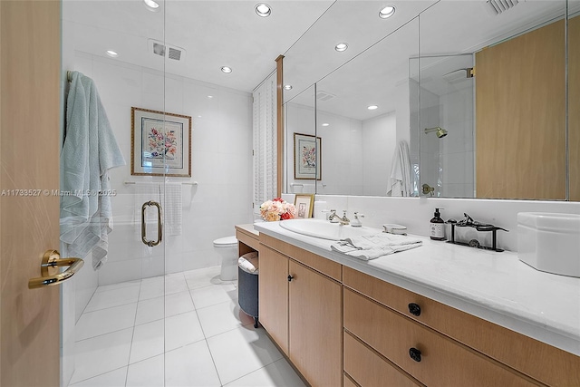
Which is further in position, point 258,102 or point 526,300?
point 258,102

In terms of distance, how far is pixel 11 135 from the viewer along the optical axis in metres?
0.47

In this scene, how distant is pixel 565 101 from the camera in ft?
2.71

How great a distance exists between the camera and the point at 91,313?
137 cm

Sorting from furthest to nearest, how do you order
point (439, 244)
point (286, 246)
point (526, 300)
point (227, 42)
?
1. point (227, 42)
2. point (286, 246)
3. point (439, 244)
4. point (526, 300)

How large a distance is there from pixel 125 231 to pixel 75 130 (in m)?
0.60

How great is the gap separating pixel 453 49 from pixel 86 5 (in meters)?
1.99

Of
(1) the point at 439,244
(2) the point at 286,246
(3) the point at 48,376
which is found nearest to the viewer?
(3) the point at 48,376

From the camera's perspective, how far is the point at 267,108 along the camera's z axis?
2.83 m

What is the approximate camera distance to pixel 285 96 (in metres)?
2.41

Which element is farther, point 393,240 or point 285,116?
point 285,116

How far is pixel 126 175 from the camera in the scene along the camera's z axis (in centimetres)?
129

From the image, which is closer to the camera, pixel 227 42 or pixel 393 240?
pixel 393 240

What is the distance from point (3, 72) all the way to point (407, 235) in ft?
5.08

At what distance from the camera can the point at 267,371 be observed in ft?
4.53

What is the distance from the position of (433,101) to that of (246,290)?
6.05ft

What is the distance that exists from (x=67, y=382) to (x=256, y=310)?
3.68 ft

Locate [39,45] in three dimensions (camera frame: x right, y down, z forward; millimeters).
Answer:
(-657, -388, 576)

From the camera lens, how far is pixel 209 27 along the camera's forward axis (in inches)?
79.8

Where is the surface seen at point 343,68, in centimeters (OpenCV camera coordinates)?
(43, -100, 176)

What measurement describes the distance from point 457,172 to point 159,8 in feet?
7.21

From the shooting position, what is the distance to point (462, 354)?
0.55 metres

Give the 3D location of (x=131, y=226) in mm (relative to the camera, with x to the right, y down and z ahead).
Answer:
(-981, 202, 1361)
